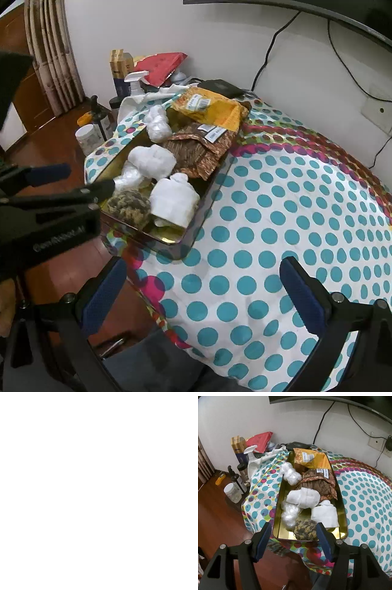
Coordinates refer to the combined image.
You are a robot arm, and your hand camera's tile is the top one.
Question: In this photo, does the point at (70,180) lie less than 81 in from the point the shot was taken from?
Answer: Yep.

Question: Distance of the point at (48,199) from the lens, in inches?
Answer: Approximately 3.3 in.

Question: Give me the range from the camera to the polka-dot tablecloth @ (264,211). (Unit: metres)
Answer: Approximately 0.263 m.

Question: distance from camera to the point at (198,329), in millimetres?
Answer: Approximately 171 mm.

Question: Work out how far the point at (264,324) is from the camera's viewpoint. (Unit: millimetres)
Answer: Approximately 166 mm.

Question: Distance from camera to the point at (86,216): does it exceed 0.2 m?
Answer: Nope.

